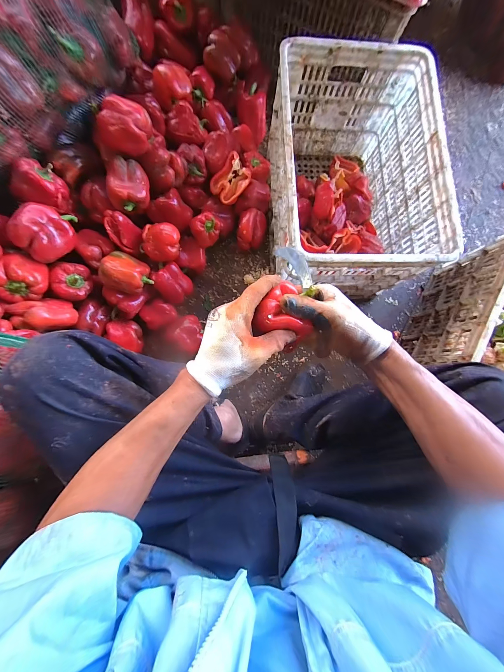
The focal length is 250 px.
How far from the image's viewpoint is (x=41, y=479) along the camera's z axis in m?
0.380

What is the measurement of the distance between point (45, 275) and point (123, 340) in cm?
21.1

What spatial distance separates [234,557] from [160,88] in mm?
1024

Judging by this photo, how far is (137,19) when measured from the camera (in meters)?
0.645

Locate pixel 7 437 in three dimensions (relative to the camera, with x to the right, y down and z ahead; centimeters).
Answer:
(-34.7, 14.3, 35.1)

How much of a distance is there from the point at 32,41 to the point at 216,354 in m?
0.706

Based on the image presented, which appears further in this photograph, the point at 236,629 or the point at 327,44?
the point at 327,44

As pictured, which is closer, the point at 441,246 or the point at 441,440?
the point at 441,440

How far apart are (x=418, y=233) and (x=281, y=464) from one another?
1.957ft

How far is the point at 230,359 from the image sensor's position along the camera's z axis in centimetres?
29.3

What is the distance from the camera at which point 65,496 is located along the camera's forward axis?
27.2 centimetres

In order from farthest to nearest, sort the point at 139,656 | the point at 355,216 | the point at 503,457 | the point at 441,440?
the point at 355,216 → the point at 441,440 → the point at 503,457 → the point at 139,656

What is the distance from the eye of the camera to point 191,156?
2.053 ft

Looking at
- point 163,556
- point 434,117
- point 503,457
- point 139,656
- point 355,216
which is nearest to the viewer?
point 139,656

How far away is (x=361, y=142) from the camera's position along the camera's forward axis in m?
0.744

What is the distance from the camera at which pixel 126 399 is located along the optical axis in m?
0.325

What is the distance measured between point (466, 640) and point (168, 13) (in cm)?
122.4

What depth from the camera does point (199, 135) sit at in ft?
2.262

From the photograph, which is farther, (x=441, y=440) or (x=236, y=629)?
(x=441, y=440)

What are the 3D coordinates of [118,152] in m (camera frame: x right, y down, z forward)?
(-0.302, -0.414, 0.560)

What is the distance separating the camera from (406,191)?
61.3 centimetres

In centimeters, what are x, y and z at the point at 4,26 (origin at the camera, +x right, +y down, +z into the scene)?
(-43.6, -54.4, 43.6)

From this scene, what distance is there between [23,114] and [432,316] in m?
1.060
